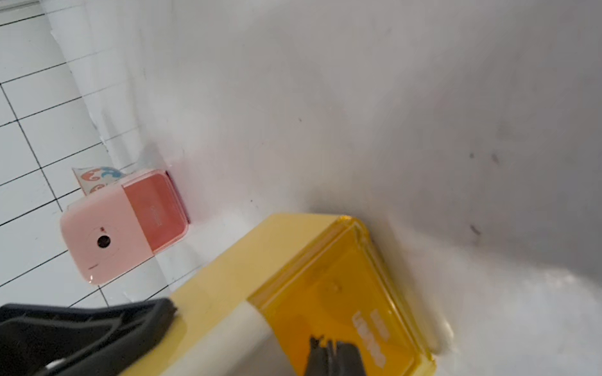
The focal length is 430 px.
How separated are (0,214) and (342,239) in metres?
0.794

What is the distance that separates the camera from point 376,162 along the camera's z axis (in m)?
0.108

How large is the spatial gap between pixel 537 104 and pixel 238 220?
0.190m

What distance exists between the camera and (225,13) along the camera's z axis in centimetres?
14.4

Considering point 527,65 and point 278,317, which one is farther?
point 278,317

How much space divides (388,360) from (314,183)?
5.3 centimetres

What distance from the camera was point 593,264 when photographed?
70 millimetres

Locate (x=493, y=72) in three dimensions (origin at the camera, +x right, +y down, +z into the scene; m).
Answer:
(0.032, -0.018, 0.068)

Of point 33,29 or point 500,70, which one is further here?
point 33,29

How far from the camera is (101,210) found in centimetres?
32.6

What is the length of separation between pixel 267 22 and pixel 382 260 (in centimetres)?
7.2

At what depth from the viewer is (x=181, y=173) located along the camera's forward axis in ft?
1.008

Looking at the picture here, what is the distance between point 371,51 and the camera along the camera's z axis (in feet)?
0.299

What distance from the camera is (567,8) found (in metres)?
0.054

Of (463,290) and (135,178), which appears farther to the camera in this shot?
(135,178)

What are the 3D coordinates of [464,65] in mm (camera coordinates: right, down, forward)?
(29, -20, 73)

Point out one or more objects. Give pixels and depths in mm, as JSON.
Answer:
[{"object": "translucent orange tray", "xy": [350, 305], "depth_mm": 116}]

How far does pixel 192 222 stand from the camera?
13.73 inches
